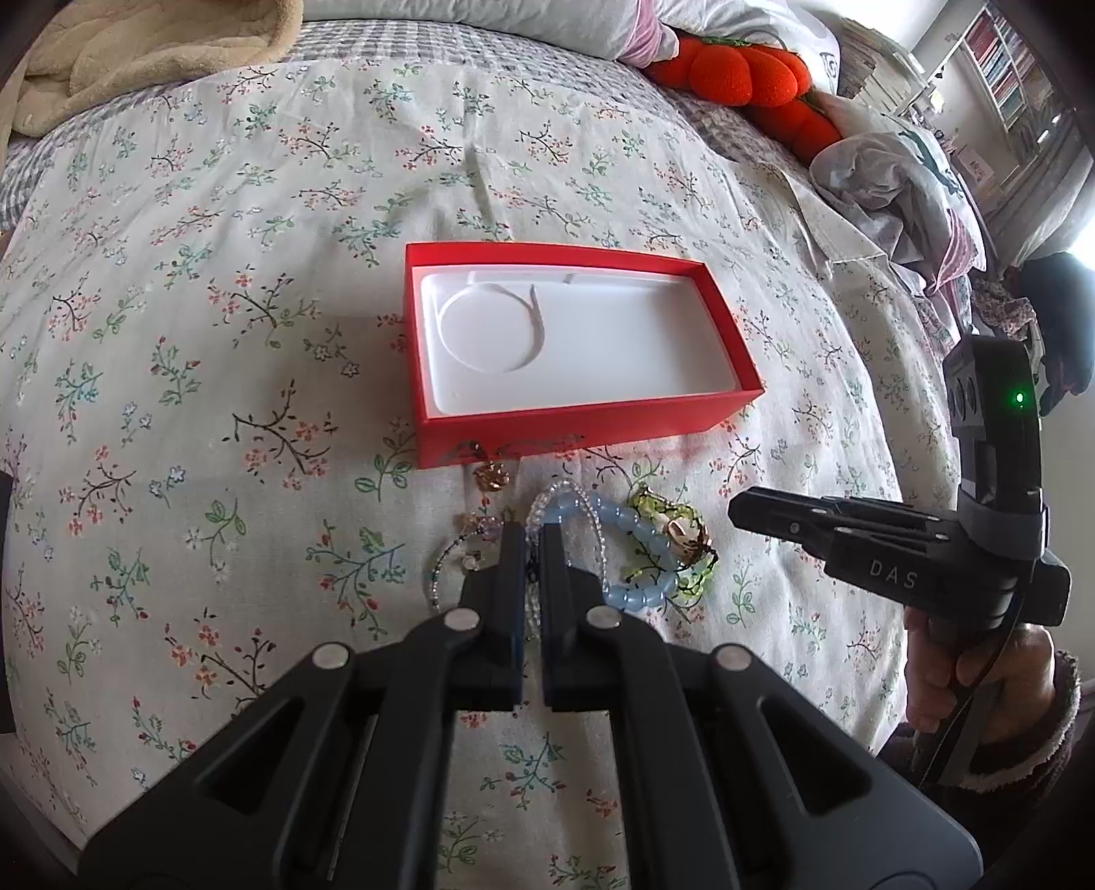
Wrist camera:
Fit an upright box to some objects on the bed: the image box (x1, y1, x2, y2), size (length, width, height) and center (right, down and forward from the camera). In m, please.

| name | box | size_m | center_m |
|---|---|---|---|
| red box | [405, 242, 763, 468] | [0.184, 0.101, 0.052] | [0.021, -0.050, 0.215] |

